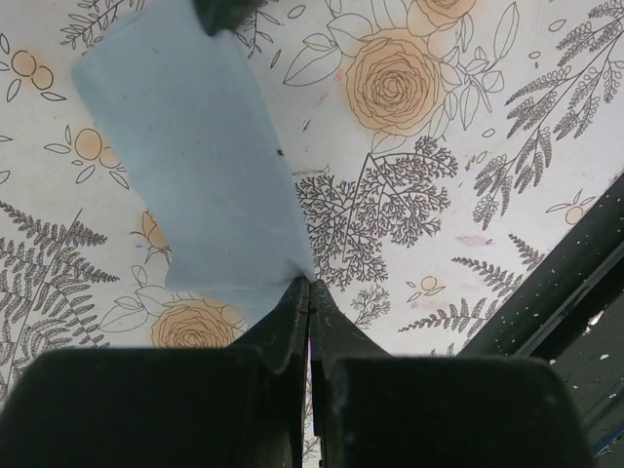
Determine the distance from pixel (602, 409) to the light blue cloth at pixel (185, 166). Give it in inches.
9.6
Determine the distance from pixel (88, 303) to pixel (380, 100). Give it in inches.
6.3
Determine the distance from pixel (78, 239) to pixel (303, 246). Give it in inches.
4.0
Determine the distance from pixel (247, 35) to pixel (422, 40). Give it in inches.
2.8
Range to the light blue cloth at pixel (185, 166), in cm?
15.7
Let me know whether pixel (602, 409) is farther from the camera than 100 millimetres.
yes
